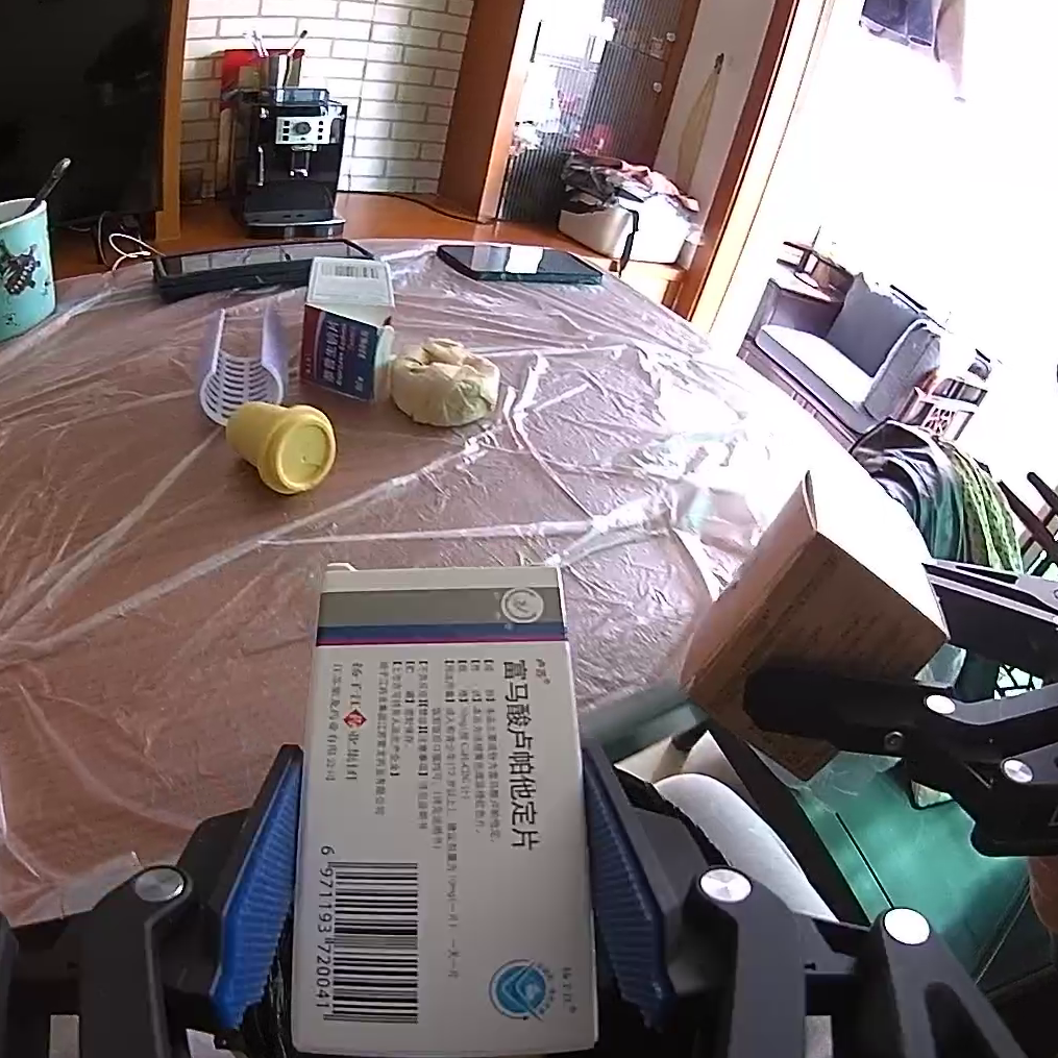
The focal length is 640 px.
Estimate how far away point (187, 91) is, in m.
1.148
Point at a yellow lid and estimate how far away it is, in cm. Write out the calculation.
Location: (296, 461)
Endpoints: (277, 491), (321, 412)
Size in pixels = sqrt((321 - 277)**2 + (491 - 412)**2) = 90 px
Real size ~ 3.6 cm
Depth = focal length * real size / size in pixels = 640 * 3.6 / 90 = 25.6 cm
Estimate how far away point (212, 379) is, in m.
0.257
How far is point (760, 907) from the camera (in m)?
0.068
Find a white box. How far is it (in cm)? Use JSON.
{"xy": [441, 899], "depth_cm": 9.6}
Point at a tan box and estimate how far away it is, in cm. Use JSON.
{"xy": [835, 588], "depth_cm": 12.1}
